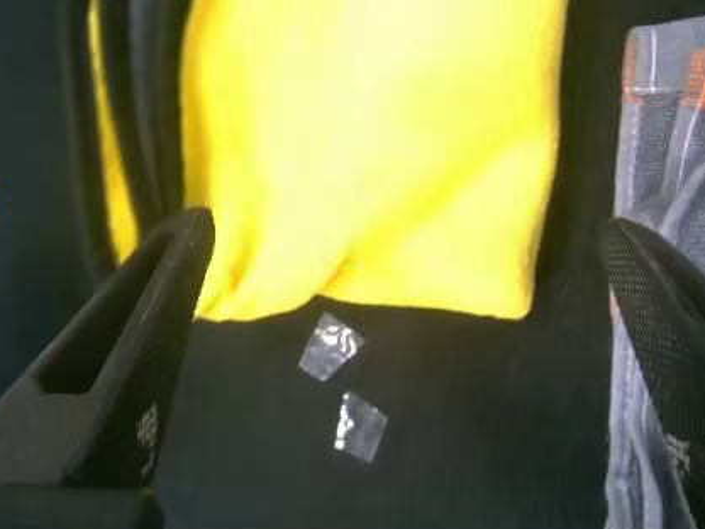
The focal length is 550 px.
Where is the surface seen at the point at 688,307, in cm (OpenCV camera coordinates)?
(5.8, 0.7, 9.4)

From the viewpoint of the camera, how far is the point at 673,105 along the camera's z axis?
0.575 feet

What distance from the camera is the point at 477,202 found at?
189 millimetres

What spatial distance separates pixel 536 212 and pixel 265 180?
9.6 cm

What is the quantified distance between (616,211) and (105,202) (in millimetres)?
221

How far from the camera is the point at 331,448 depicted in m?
0.242

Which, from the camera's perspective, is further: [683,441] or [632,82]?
[632,82]

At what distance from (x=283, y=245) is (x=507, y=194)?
82 mm

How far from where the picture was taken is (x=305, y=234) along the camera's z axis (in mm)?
202

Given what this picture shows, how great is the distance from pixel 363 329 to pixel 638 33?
146 mm

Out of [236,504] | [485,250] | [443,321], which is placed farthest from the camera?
[236,504]

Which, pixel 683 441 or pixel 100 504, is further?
pixel 683 441

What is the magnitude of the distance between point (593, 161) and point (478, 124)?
0.154ft

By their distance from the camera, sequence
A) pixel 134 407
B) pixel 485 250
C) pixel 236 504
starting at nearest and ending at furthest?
1. pixel 134 407
2. pixel 485 250
3. pixel 236 504

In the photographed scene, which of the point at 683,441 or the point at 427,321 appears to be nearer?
the point at 683,441

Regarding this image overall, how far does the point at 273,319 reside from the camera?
0.795 ft

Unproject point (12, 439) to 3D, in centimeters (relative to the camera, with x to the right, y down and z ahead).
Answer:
(-4.3, 2.2, 6.9)

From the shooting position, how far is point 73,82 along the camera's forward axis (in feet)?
0.853

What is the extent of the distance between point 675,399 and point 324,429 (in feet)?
0.556

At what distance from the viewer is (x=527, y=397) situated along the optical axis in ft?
0.697

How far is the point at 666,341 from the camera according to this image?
98mm

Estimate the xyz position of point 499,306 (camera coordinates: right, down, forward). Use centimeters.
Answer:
(5.1, 1.4, 19.0)

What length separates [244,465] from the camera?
258 millimetres
